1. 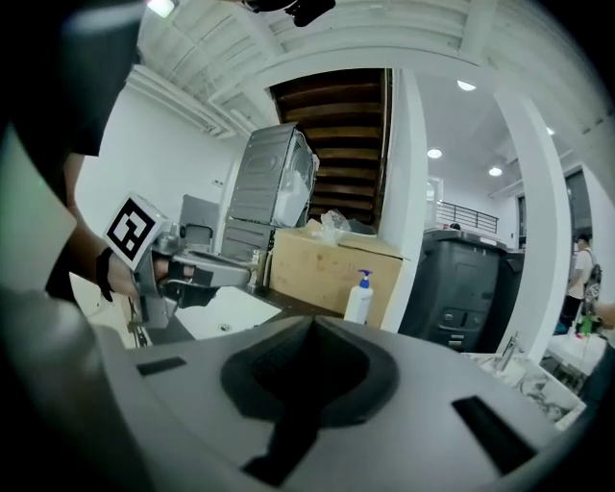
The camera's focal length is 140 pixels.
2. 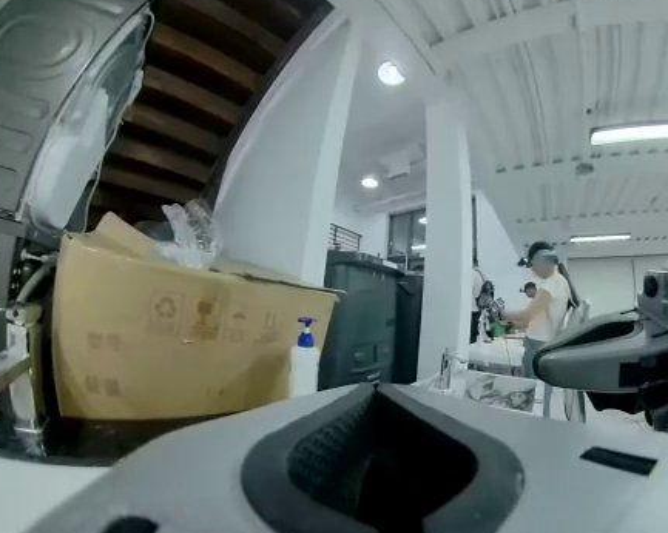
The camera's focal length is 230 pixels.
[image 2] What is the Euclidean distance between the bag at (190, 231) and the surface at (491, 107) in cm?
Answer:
About 254.6 cm
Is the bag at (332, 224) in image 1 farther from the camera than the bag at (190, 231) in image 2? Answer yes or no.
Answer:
Yes
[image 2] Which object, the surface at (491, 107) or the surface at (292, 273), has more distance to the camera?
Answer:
The surface at (491, 107)
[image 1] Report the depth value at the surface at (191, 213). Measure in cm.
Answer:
About 181.2 cm
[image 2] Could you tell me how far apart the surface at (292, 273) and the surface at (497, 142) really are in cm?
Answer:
About 269.4 cm
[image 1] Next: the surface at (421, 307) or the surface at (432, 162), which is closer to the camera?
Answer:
The surface at (421, 307)
